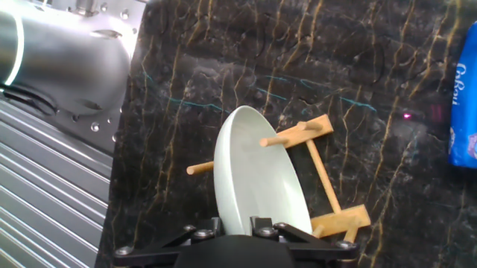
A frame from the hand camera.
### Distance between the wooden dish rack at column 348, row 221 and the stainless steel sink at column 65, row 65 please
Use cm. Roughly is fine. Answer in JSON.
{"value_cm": 40}

